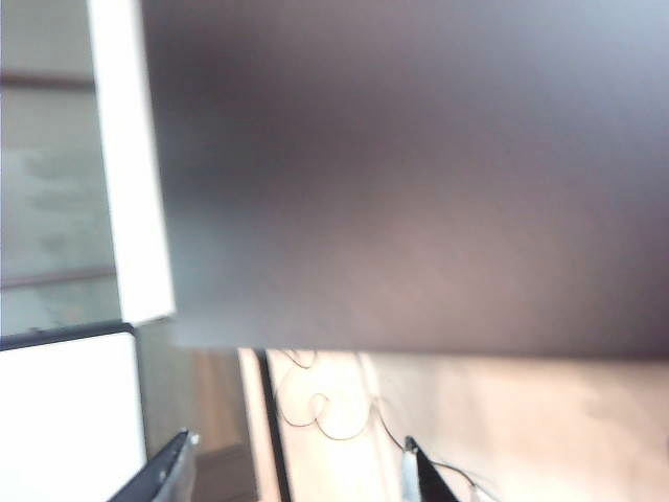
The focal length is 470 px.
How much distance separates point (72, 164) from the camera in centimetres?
217.4

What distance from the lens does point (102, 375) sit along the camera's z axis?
0.91 metres

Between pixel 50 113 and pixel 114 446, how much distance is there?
1820mm

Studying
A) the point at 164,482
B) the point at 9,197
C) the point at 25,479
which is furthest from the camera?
the point at 9,197

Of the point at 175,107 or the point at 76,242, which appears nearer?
the point at 175,107

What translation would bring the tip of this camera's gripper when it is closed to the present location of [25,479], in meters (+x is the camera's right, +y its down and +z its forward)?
(-0.552, 0.373, 0.747)

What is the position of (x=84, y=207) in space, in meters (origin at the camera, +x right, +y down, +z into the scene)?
(-1.165, -0.190, 2.172)

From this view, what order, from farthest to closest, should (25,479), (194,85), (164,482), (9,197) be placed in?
(9,197)
(25,479)
(194,85)
(164,482)

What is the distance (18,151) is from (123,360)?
165.7cm

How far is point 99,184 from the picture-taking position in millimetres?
2214

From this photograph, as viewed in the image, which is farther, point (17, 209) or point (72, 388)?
point (17, 209)

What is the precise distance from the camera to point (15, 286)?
6.640 feet

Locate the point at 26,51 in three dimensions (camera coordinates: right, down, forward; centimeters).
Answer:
(-141.4, -89.1, 213.9)

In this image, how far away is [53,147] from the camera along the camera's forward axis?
2148mm

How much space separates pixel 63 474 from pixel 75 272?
1.47 metres

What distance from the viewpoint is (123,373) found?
920 mm

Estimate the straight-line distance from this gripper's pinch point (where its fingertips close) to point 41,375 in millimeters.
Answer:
957

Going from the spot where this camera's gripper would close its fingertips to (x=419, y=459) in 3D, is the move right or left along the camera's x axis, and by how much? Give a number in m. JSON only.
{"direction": "right", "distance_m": 0.024}

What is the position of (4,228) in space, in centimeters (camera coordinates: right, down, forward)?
(-142.7, -8.9, 202.6)

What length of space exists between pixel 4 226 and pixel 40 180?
24.4 centimetres

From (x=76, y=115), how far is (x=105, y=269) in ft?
2.38

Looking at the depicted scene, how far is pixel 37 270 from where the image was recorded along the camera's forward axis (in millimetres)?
2064

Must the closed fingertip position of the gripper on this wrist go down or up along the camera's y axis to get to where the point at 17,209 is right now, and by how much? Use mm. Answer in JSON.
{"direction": "up", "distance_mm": 209}

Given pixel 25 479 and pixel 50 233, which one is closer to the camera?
pixel 25 479

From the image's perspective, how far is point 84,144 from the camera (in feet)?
7.24

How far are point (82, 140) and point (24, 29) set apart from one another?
547 millimetres

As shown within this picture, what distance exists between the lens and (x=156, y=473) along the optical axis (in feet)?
0.27
